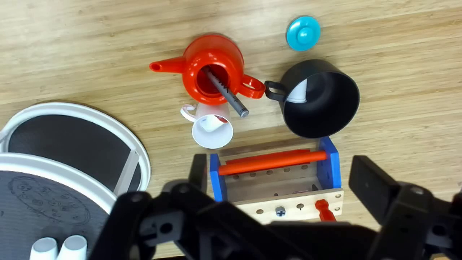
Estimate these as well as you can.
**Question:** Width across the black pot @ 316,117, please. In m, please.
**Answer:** Maybe 0.125 meters.

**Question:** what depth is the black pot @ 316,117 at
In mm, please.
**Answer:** 514 millimeters from the camera.

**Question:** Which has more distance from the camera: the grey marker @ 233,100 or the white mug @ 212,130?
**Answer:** The white mug is the farther one.

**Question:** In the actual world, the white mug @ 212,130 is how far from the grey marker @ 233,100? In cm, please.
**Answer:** approx 12.1 centimeters

